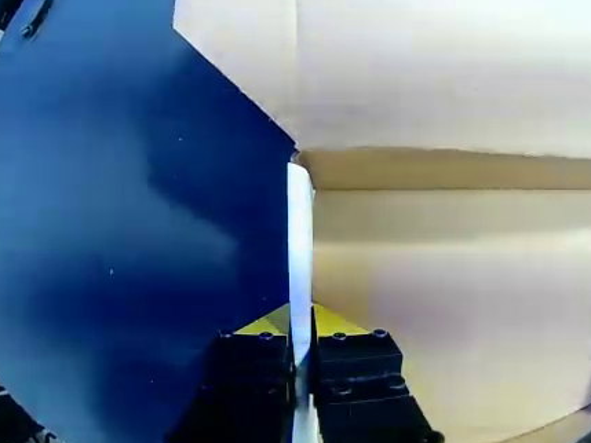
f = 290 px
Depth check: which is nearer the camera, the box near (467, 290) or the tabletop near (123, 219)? It's the box.
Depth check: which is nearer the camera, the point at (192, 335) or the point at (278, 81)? It's the point at (278, 81).
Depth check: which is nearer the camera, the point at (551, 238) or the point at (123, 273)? It's the point at (551, 238).
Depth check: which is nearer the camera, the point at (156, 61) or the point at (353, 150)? It's the point at (353, 150).
